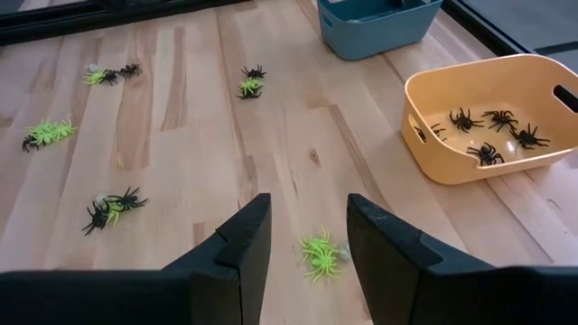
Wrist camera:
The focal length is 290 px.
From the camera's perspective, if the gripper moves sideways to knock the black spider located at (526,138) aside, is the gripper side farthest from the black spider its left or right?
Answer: Left
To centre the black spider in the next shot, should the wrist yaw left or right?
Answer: Right
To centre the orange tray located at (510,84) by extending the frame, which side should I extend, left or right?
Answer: Right
